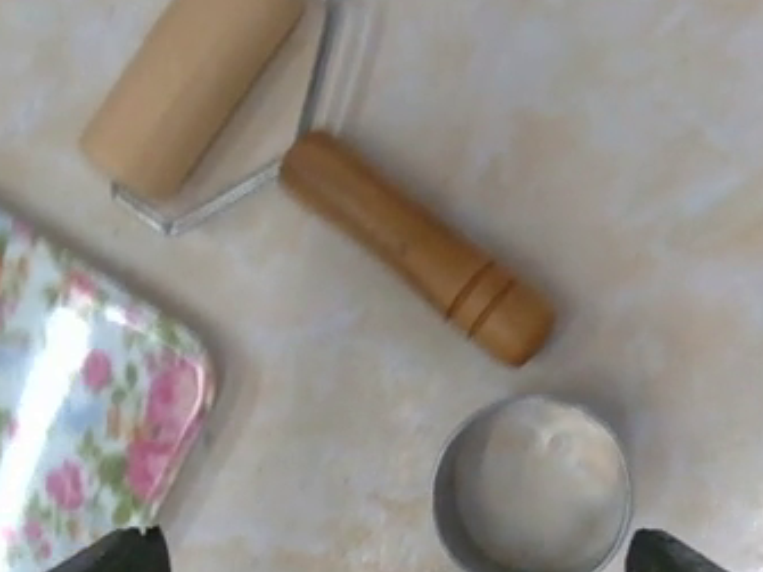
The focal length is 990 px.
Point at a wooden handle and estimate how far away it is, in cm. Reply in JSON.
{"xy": [493, 306], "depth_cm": 34.8}
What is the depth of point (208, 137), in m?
0.38
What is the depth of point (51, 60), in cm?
41.5
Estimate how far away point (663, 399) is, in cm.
36.2
